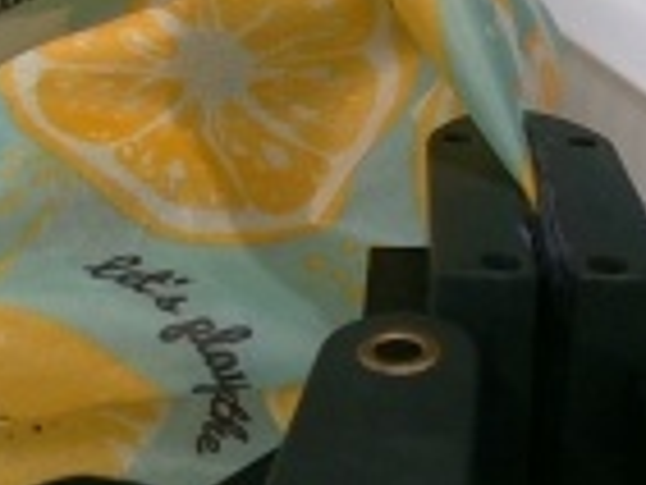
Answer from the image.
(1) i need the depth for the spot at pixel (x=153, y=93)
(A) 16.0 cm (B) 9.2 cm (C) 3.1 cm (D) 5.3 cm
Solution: (A)
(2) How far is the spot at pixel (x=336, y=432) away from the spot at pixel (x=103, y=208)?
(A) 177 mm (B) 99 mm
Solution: (B)
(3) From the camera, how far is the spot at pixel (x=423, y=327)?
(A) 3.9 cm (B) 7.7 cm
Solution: (B)
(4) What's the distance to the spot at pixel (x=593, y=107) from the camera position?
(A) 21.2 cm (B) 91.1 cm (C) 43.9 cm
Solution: (A)
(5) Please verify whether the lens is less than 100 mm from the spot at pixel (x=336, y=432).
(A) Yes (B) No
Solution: (A)
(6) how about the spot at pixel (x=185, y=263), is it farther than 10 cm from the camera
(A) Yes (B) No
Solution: (A)
